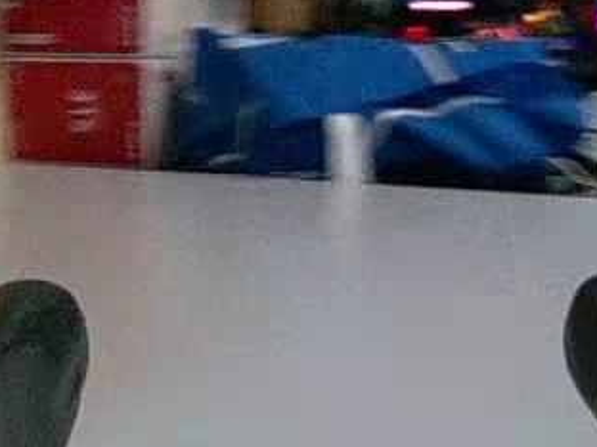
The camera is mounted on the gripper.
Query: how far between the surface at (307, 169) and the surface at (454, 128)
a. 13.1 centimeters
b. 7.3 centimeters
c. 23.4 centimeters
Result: a
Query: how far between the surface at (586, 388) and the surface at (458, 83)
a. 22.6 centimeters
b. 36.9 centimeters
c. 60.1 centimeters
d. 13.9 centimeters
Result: c
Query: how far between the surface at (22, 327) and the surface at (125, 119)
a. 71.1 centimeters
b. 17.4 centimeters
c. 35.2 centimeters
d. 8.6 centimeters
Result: a
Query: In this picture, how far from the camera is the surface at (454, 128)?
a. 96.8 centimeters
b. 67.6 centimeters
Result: b
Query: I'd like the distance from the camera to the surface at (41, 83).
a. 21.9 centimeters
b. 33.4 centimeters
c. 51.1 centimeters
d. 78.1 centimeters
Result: d
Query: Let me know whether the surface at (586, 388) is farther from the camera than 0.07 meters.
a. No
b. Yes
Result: b
